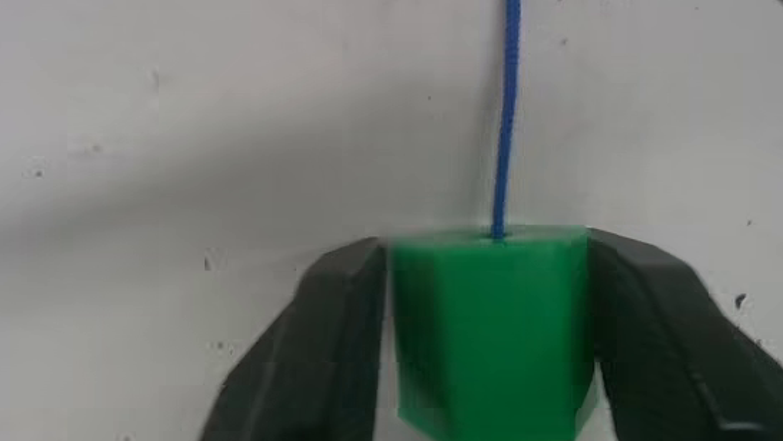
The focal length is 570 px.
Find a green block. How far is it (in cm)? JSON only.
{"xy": [493, 320], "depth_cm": 8.1}
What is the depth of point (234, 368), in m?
0.067
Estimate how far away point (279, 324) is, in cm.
7.0
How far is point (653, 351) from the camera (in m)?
0.067
